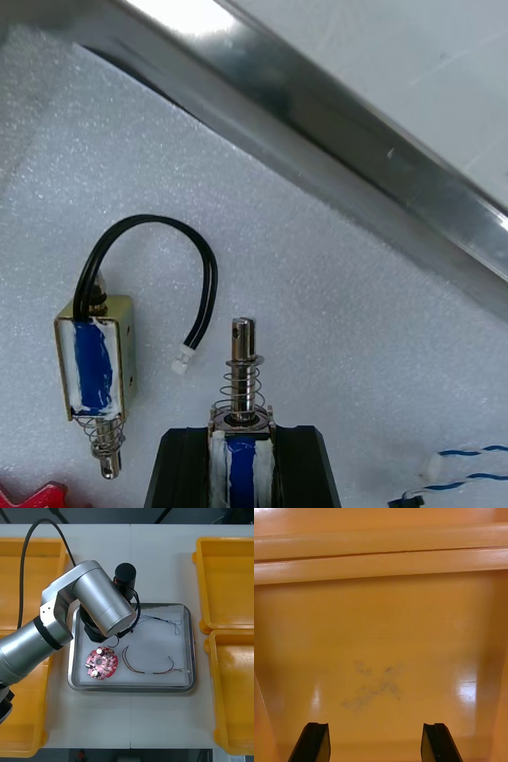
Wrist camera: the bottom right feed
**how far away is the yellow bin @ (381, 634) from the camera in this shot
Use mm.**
Approximately 233 mm.

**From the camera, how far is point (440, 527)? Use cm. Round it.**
It's 14 cm away.

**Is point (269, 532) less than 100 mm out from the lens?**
Nope.

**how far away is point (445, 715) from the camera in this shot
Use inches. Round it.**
Approximately 11 in.

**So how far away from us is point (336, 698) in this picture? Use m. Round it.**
Looks like 0.26 m.

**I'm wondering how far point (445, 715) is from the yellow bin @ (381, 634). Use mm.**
About 142 mm apart.

